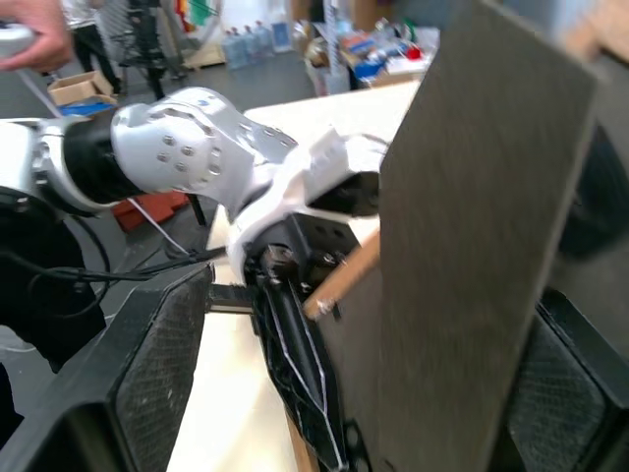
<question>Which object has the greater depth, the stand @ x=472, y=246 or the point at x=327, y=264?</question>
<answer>the point at x=327, y=264</answer>
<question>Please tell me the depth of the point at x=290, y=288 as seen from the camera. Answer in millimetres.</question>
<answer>165 millimeters</answer>
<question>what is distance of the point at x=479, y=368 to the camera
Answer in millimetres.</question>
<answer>74 millimeters</answer>
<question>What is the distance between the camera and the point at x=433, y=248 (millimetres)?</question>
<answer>77 millimeters</answer>
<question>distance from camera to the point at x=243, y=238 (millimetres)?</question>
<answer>190 millimeters</answer>
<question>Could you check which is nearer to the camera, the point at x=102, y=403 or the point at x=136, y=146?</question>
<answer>the point at x=102, y=403</answer>
